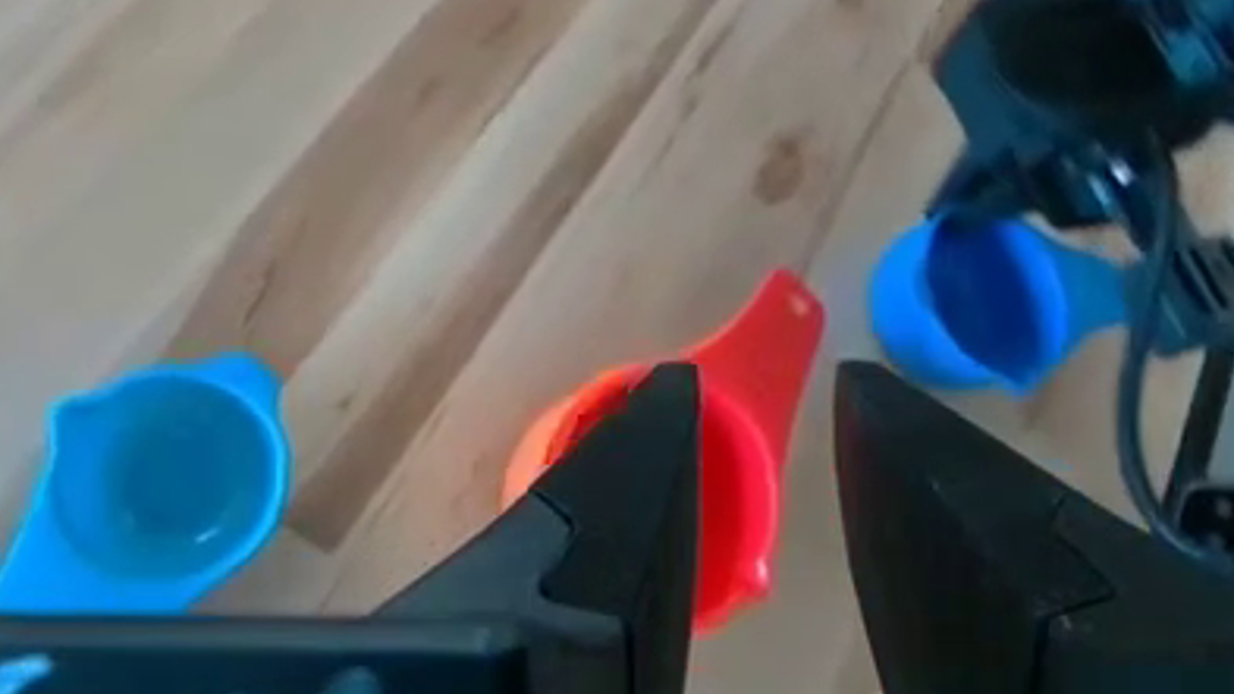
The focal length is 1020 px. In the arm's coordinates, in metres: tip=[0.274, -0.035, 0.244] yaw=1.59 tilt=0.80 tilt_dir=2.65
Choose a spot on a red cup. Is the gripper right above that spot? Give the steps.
Red cup: at (752, 362)
Where the gripper would land: (360, 528)
Error right in the image ~ 0.108 m
Error up in the image ~ 0.051 m
Image right, in the arm's axes = (cos(yaw), sin(yaw)) = (cos(1.59), sin(1.59)) = (-0.019, 1.000)
Image up, in the arm's axes = (-sin(yaw), cos(yaw)) = (-1.000, -0.019)
Move = error right * image right + error up * image up = 0.108 * (-0.019, 1.000) + 0.051 * (-1.000, -0.019) = (-0.053, 0.107) m
New position = tip + move = (0.274, -0.035) + (-0.053, 0.107) = (0.221, 0.072) m
Distance to move = sqrt((-0.053)**2 + 0.107**2) = 0.119 m
Lined up (within 0.02 m)? 0.119 >= 0.02, so no
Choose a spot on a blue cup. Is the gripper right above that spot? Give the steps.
Blue cup: at (158, 504)
Where the gripper would land: (360, 528)
Error right in the image ~ -0.061 m
Error up in the image ~ 0.005 m
Image right, in the arm's axes = (cos(yaw), sin(yaw)) = (cos(1.59), sin(1.59)) = (-0.019, 1.000)
Image up, in the arm's axes = (-sin(yaw), cos(yaw)) = (-1.000, -0.019)
Move = error right * image right + error up * image up = -0.061 * (-0.019, 1.000) + 0.005 * (-1.000, -0.019) = (-0.004, -0.061) m
New position = tip + move = (0.274, -0.035) + (-0.004, -0.061) = (0.270, -0.096) m
Distance to move = sqrt((-0.004)**2 + (-0.061)**2) = 0.061 m
Lined up (within 0.02 m)? 0.061 >= 0.02, so no
